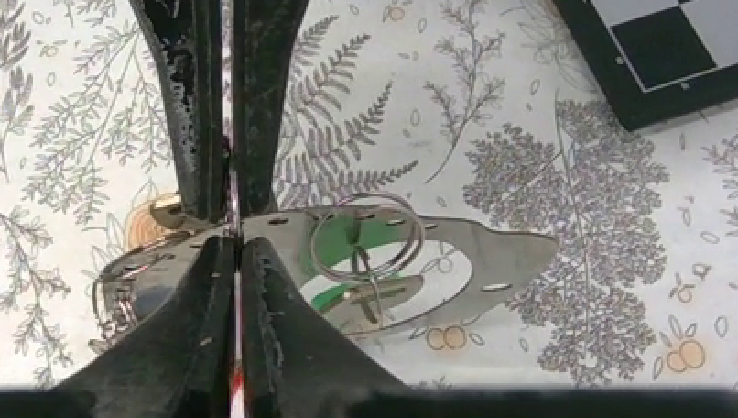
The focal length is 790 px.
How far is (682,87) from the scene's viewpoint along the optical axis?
37.5cm

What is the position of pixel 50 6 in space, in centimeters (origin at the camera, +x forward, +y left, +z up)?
(39.8, 17.0, 10.8)

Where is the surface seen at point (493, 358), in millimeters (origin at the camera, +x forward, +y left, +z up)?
(350, -50, -62)

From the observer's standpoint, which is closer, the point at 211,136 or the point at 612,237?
the point at 211,136

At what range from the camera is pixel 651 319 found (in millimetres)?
359

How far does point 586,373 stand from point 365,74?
0.167 meters

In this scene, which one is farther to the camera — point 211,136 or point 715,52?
point 715,52

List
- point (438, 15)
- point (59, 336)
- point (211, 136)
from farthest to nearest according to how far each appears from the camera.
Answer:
point (438, 15)
point (59, 336)
point (211, 136)

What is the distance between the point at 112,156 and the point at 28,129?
0.155 ft

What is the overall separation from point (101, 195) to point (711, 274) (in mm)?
273

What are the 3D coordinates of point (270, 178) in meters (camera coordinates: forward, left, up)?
(0.147, 0.019, 0.006)

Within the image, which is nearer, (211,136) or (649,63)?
(211,136)

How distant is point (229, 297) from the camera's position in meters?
0.119

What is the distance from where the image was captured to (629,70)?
1.237 ft

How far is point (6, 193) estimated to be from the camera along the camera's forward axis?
36.2 cm

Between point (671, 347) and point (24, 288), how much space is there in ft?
0.924

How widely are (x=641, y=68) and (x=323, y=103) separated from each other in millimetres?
145

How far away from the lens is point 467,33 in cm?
40.2

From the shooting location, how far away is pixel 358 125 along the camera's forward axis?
38.3 centimetres

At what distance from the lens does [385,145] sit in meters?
0.380

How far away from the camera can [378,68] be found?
394 millimetres

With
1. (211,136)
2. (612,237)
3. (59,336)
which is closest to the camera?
(211,136)

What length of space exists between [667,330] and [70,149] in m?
0.280
